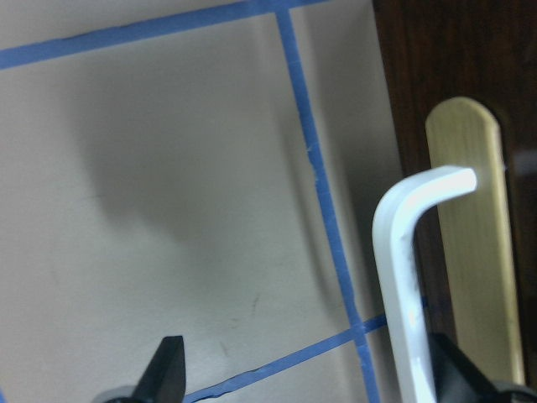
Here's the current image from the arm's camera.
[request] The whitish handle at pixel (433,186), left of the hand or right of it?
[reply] right
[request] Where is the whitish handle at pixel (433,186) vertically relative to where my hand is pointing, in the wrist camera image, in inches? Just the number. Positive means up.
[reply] 2.4
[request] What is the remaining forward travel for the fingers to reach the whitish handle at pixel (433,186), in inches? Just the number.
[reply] 1.4
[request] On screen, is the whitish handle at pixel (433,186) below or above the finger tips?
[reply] above
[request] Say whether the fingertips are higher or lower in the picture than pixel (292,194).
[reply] lower
